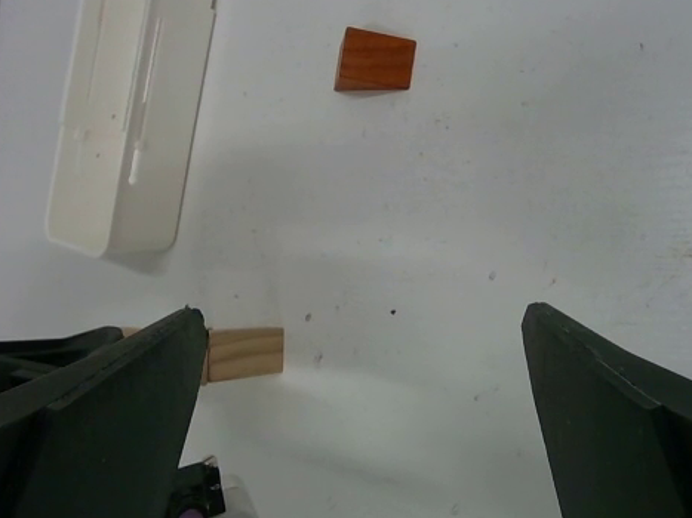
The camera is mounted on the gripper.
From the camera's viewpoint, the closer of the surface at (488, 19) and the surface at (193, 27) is the surface at (488, 19).
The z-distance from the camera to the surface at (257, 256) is 41.0 cm.
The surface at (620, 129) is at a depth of 26.2 cm.
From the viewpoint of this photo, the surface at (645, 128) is 25.5 cm away.
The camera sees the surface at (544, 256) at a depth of 28.1 cm.
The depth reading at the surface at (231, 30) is 44.2 cm.
